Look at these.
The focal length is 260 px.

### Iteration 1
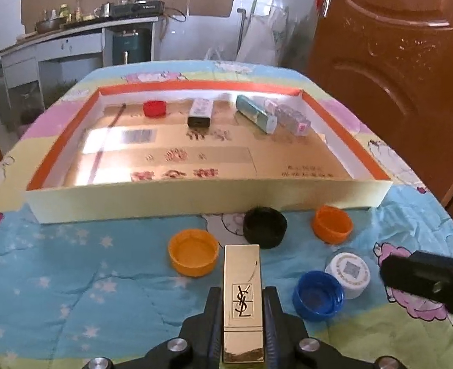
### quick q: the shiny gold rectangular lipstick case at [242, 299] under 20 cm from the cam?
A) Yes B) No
A) Yes


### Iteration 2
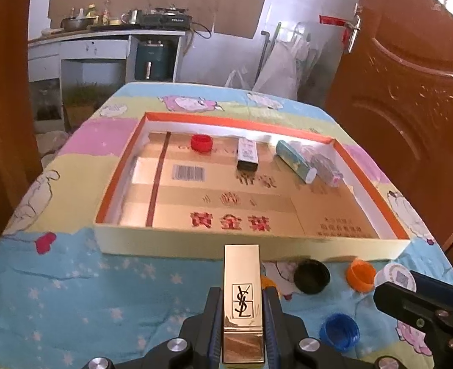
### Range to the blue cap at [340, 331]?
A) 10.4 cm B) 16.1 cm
B) 16.1 cm

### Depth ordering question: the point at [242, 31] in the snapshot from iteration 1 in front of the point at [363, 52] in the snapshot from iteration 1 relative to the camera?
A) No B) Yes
A) No

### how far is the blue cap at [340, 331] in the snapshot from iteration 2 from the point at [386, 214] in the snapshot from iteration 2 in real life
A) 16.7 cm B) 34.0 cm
A) 16.7 cm

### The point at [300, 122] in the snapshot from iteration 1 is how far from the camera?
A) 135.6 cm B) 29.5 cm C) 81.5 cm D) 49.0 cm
B) 29.5 cm

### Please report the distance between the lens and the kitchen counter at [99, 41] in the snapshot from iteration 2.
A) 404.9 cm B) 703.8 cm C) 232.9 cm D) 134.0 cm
D) 134.0 cm

